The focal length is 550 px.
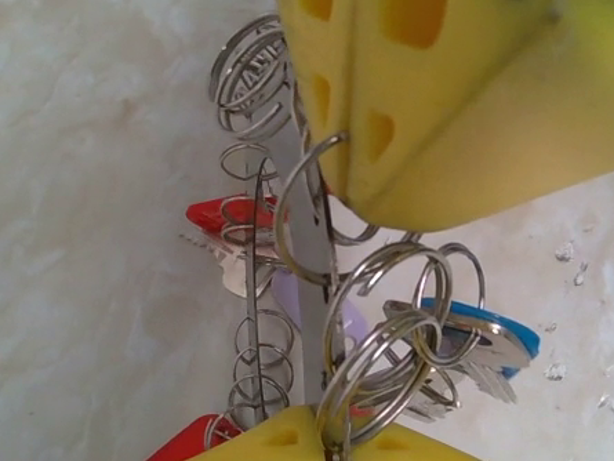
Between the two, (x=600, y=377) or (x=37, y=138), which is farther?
(x=37, y=138)

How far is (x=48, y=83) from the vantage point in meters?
0.299

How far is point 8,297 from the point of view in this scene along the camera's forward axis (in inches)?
9.54

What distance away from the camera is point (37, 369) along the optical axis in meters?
0.224

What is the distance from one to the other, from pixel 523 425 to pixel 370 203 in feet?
0.503

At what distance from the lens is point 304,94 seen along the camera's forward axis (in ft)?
0.231

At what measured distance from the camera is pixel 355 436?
0.079 metres

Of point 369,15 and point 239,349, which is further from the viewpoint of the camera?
point 239,349

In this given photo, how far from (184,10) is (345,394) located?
28.0 cm

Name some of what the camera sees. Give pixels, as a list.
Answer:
- small split rings [414, 309]

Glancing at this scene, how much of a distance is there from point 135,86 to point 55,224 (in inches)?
3.26

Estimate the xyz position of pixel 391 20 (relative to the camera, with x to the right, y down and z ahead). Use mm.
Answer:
(8, -20, 52)

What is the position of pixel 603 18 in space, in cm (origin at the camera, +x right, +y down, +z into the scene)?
(2.0, -1.4, 3.6)

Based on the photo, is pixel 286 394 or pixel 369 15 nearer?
pixel 369 15

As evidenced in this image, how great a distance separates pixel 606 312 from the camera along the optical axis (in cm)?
19.3

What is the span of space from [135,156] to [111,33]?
0.090m

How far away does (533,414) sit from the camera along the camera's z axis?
0.596 ft

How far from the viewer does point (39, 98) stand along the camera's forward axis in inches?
11.63
